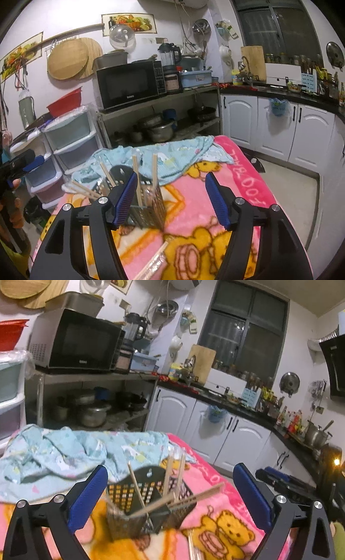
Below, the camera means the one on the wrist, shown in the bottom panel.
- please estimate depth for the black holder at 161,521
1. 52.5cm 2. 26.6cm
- 2
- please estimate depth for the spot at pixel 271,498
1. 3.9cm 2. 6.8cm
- 2
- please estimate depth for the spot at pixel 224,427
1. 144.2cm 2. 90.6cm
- 1
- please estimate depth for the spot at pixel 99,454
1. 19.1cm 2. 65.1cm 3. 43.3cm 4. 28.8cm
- 3
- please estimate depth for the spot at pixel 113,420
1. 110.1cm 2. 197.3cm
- 1
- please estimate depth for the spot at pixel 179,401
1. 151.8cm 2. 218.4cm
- 1
